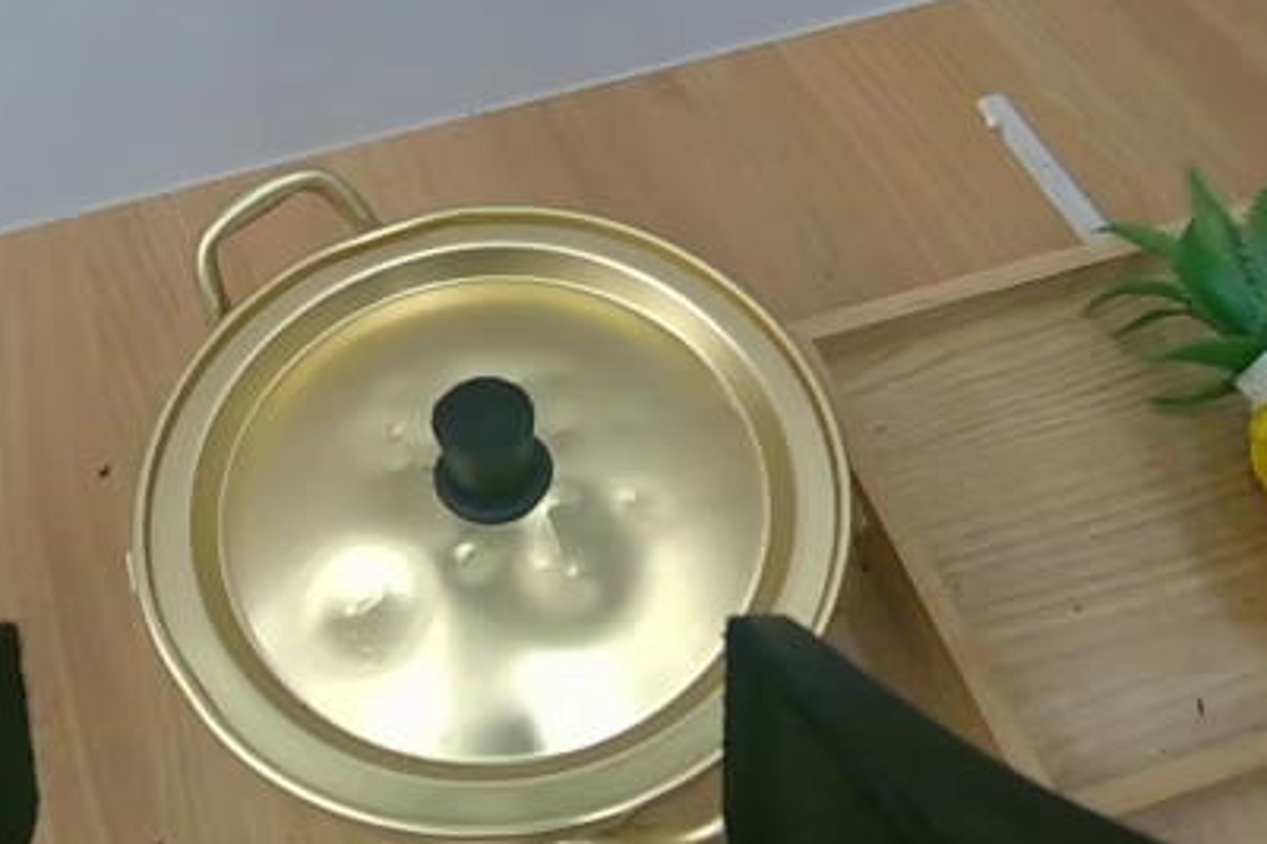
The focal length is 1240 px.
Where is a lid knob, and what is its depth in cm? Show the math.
Position in the image: (491, 453)
Opposite edges: (492, 377), (492, 523)
Size in the image = 523 - 377 = 146 px
Physical size ≈ 3.4 cm
Depth = focal length × physical size / size in the image = 1240 × 3.4 / 146 = 28.9 cm
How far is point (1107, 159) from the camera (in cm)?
44.5
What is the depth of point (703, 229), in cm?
43.8
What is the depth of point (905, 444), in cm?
37.1
